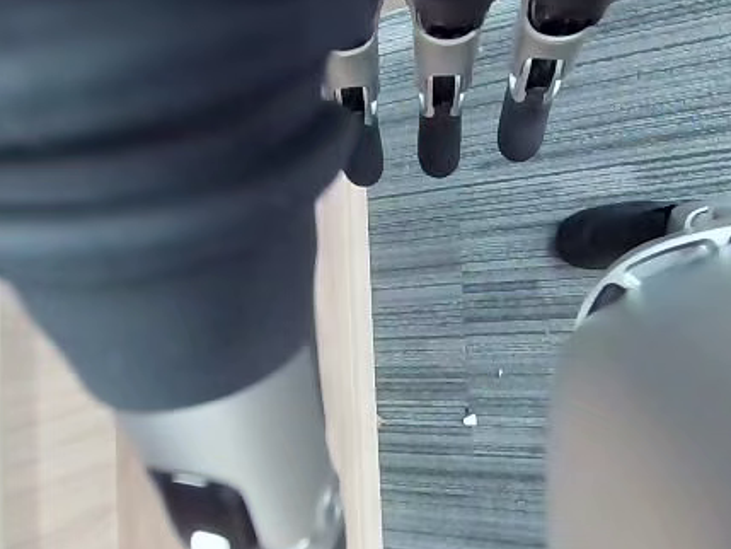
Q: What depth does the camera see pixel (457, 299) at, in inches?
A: About 24.0 inches.
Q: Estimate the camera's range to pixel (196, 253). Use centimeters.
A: About 6.2 centimeters.
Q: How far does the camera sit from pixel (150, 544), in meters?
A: About 0.660 meters.
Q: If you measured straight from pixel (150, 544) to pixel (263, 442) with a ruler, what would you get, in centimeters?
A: About 72.0 centimeters.
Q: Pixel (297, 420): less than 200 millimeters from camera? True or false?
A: True.
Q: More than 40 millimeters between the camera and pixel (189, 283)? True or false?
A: True.
